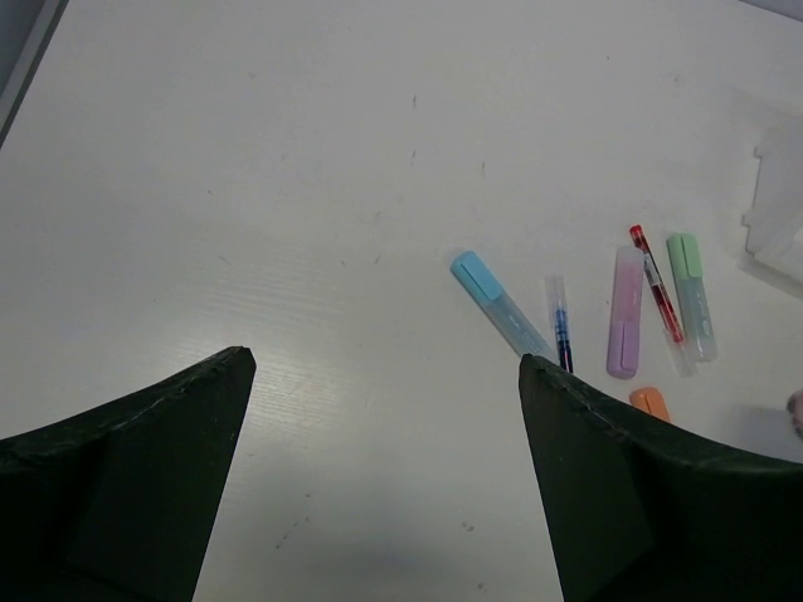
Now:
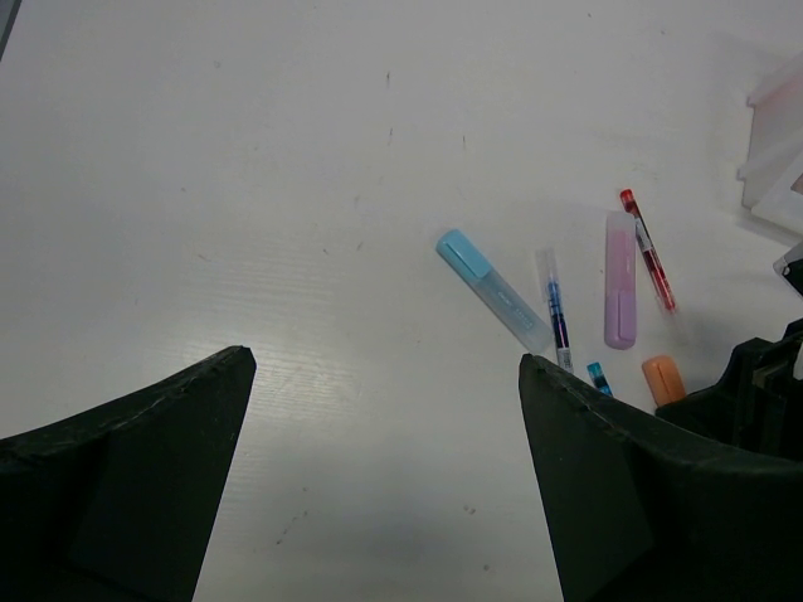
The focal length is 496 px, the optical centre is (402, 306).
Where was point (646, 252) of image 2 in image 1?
[655, 286]
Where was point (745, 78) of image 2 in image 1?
[753, 129]
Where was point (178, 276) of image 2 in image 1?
[198, 275]
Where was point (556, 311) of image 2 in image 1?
[563, 338]
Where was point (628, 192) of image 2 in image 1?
[638, 227]
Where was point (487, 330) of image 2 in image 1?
[495, 351]
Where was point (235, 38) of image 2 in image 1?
[271, 51]
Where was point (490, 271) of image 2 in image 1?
[501, 294]
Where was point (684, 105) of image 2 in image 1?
[694, 149]
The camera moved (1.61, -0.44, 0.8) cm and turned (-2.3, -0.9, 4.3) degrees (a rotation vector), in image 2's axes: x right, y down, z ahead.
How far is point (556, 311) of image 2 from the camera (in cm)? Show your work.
Match in image 1: (563, 338)
Lens distortion: small
Corrected for the turn = (563, 338) rotated by (2.3, 0.9, -4.3) degrees = (573, 306)
Disparity in x = 573 - 556 = 17 px
Pixels from centre = 573 - 402 = 171 px
Depth = (focal length · move right - pixels from centre · move ahead) / disparity = (496 · 1.61 - 171 · 0.8) / 17 = (798.56 - 136.8) / 17 = 661.76 / 17 = 38.9 cm
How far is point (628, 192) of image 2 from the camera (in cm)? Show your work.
Match in image 1: (638, 227)
Lens distortion: small
Corrected for the turn = (638, 227) rotated by (2.3, 0.9, -4.3) degrees = (642, 188)
Disparity in x = 642 - 628 = 14 px
Pixels from centre = 642 - 402 = 240 px
Depth = (focal length · move right - pixels from centre · move ahead) / disparity = (496 · 1.61 - 240 · 0.8) / 14 = (798.56 - 192) / 14 = 606.56 / 14 = 43.3 cm
